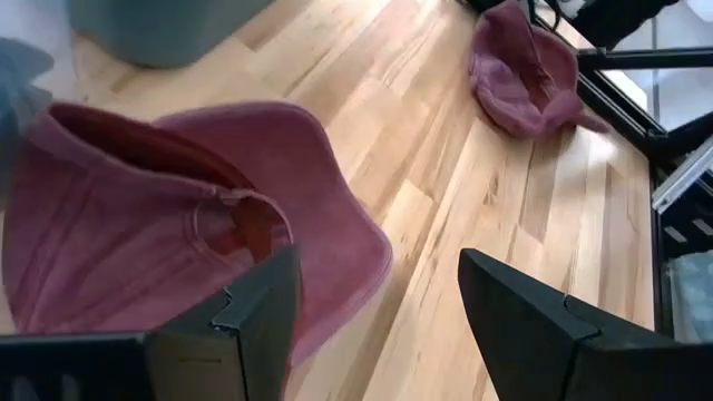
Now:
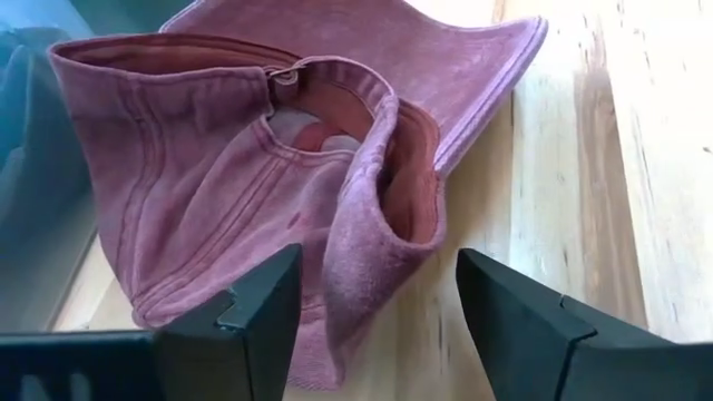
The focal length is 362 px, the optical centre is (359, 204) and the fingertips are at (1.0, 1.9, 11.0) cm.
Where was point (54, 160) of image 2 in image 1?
out of view
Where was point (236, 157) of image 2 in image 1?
[161, 237]
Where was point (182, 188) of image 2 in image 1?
[100, 242]
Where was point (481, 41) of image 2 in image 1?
[359, 231]
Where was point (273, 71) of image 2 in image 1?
[221, 195]
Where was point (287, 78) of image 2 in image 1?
[229, 201]
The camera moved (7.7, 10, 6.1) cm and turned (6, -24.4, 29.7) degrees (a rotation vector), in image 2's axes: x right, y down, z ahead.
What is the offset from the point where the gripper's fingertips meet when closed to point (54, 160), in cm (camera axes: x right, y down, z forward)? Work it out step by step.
In image 1: out of view, so can't triangulate
Depth ≈ 17.2 cm
Right of the camera ≈ -14.7 cm
Down from the camera ≈ -2.1 cm
From the fingertips = (right, down, depth) − fingertips = (-14.7, -2.1, 17.2) − (1.0, 1.9, 11.0) = (-15.7, -4.0, 6.2) cm
Between the fingers? no
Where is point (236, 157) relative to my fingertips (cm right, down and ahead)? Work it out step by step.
In image 1: (161, 237)
Lens distortion: small
Corrected for the turn = (161, 237) rotated by (-6, 24.4, -29.7) degrees = (370, 318)
Parallax in y = 318 − 157 = 161 px
Pixels from centre = 318 − 204 = 114 px
Depth = (focal length × move down − pixels from centre × move ahead) ÷ parallax = (362 × 10 − 114 × 6.1) ÷ 161 = (3620 − 695.4) ÷ 161 = 2924.6 ÷ 161 = 18.2 cm
Right of the camera = (x − centre x) × depth ÷ focal length = (236 − 359) × 18.2 ÷ 362 = -6.2 cm
Down from the camera = (y − centre y) × depth ÷ focal length = (157 − 204) × 18.2 ÷ 362 = -2.4 cm
From the fingertips = (right, down, depth) − fingertips = (-6.2, -2.4, 18.2) − (1.0, 1.9, 11.0) = (-7.2, -4.3, 7.2) cm
Between the fingers? no
